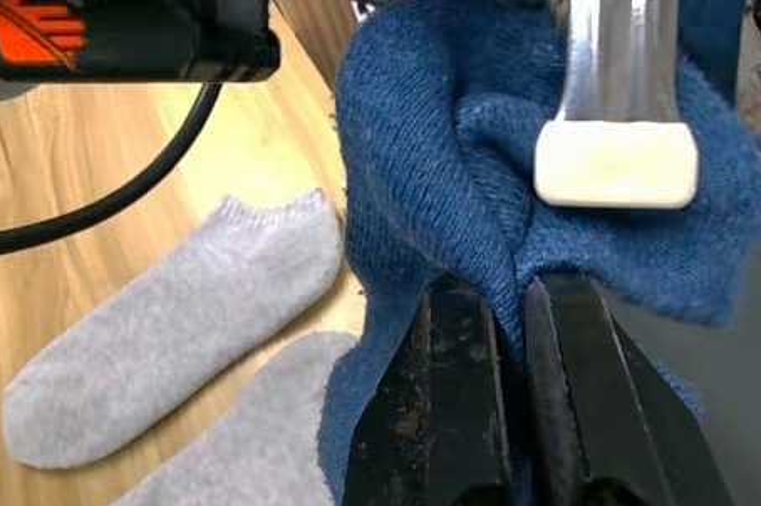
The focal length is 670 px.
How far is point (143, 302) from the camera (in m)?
0.332
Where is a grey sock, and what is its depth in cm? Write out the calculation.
Pixel: (250, 268)
Edge pixels: (17, 458), (328, 202)
Size in the image = √((328 − 17)² + (458 − 202)²) = 403 px
Actual size ≈ 18.1 cm
Distance from the camera = focal length × actual size ÷ size in the image = 670 × 18.1 ÷ 403 = 30.1 cm
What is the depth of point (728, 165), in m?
0.099
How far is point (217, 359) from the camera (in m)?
0.310
